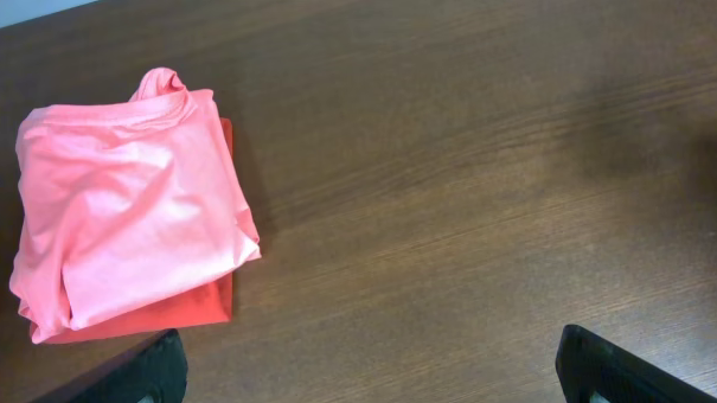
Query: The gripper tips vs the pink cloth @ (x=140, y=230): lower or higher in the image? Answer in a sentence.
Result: In the image, the gripper tips appear lower than the pink cloth @ (x=140, y=230).
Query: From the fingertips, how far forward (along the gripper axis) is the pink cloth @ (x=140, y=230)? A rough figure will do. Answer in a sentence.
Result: The remaining forward travel before the fingers are even with the pink cloth @ (x=140, y=230) is 21 cm.
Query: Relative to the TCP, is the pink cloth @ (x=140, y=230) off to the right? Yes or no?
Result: No.
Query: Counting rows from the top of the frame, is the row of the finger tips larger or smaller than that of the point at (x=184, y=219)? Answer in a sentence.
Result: The row number is larger for the finger tips.
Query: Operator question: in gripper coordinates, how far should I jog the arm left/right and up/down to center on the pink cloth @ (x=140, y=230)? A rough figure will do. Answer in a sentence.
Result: It's 19 cm to the left and 8 cm down in the gripper's frame.
